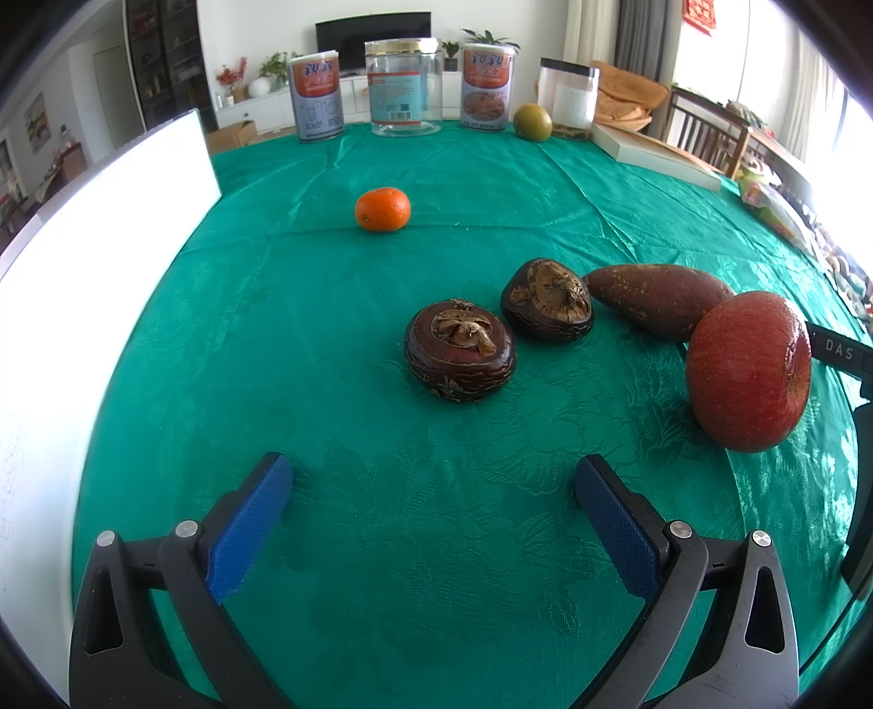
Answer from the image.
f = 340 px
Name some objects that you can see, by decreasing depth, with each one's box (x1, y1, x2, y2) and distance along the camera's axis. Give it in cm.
green citrus fruit: [513, 103, 552, 142], 31.2 cm
white box: [591, 123, 722, 192], 30.9 cm
clear plastic jar: [537, 58, 600, 140], 30.7 cm
red and white can: [288, 51, 344, 142], 27.5 cm
brown water chestnut: [501, 258, 594, 341], 13.3 cm
brown sweet potato: [585, 264, 735, 341], 12.8 cm
brown water chestnut: [404, 299, 516, 401], 11.8 cm

